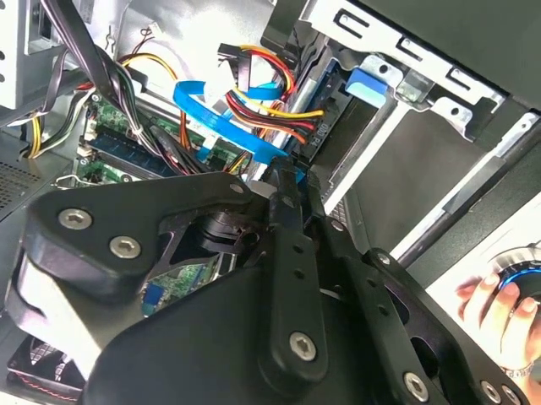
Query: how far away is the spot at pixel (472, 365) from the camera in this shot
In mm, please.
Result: around 82 mm
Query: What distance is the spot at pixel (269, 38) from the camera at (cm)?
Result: around 11.8 cm
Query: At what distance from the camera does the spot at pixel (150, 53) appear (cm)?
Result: around 26.6 cm
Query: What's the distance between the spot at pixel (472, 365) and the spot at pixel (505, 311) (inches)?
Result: around 13.6 in
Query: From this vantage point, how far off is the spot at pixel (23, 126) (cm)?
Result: around 32.8 cm
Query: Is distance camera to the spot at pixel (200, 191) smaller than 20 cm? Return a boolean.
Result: true
